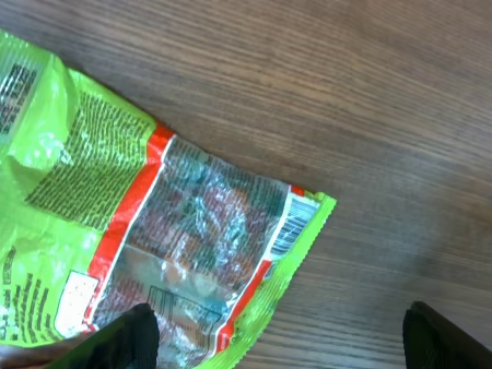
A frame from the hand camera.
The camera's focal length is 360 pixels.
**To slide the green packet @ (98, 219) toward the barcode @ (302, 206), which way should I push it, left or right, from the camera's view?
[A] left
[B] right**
B

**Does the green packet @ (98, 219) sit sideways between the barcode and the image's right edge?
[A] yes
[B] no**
B

